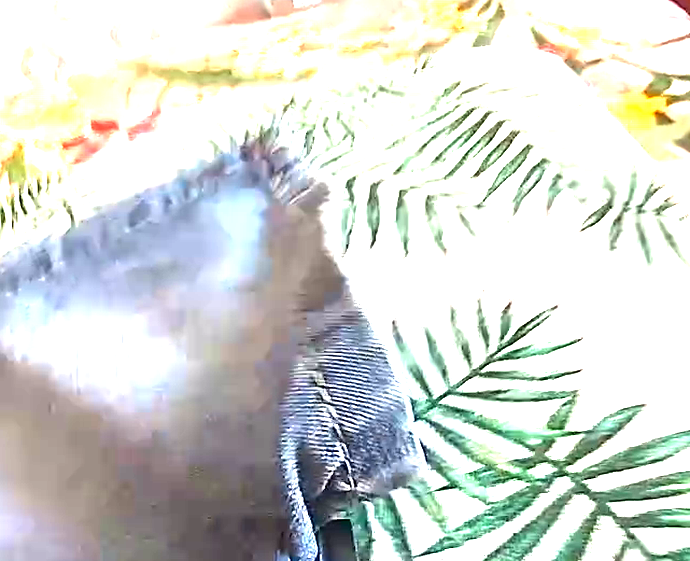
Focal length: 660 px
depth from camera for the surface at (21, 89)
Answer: about 203 cm
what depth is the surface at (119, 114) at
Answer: about 128 cm
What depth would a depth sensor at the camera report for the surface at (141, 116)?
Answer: about 126 cm
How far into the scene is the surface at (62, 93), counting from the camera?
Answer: about 141 cm
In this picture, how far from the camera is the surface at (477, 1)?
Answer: about 138 cm
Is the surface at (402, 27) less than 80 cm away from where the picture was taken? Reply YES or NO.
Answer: NO
